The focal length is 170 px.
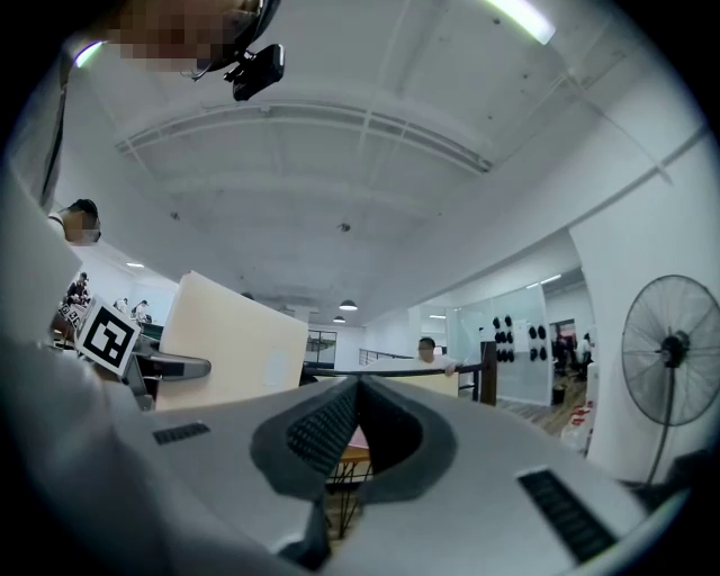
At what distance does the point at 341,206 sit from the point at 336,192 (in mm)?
406

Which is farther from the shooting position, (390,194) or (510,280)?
(510,280)

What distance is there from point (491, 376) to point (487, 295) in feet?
8.875

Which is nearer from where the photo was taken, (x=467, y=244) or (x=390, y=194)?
(x=467, y=244)

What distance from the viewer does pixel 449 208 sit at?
255.3 centimetres

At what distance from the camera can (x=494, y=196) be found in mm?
1674

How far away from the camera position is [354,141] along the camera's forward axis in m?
1.788

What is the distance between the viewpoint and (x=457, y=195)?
7.668 ft

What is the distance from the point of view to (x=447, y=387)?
140.4 centimetres

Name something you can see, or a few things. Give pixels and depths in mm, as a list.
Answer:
- folder (231, 338): 247 mm

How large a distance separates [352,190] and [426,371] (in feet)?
9.058

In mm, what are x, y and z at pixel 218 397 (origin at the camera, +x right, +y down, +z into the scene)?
(-241, 182, 210)

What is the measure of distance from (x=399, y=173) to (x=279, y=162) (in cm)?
182.3

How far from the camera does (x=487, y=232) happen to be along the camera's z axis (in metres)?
1.836

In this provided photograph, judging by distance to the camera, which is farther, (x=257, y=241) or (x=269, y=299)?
(x=269, y=299)

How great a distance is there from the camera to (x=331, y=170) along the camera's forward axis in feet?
7.389

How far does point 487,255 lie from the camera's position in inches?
72.56

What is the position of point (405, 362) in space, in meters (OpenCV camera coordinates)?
(0.837, 1.330, 2.952)
